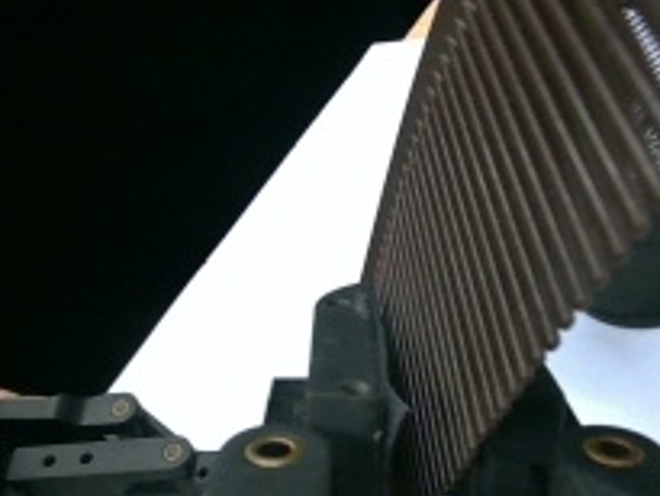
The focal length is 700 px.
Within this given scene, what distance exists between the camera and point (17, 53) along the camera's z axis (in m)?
1.097

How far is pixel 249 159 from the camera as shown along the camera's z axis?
1372 mm

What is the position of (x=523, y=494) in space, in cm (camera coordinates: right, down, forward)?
(2.0, 2.5, 7.0)

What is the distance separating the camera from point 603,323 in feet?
0.965

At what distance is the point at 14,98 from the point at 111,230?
0.832ft

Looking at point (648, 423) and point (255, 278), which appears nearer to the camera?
point (648, 423)

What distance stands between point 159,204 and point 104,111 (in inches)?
7.14

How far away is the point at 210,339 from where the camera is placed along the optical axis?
49.1 centimetres

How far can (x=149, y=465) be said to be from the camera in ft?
0.571

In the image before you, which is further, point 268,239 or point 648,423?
point 268,239

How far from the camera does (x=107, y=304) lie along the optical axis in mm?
1221

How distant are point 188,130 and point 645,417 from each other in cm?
112.8

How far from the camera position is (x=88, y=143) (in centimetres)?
117.6

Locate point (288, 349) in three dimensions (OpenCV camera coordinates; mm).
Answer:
(-25, 63, 427)

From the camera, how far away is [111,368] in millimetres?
1246

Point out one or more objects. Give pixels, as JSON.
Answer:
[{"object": "teeth", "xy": [519, 185]}]

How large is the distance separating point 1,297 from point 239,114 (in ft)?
1.756

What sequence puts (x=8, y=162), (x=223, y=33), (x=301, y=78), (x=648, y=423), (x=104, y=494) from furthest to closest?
(x=301, y=78)
(x=223, y=33)
(x=8, y=162)
(x=648, y=423)
(x=104, y=494)
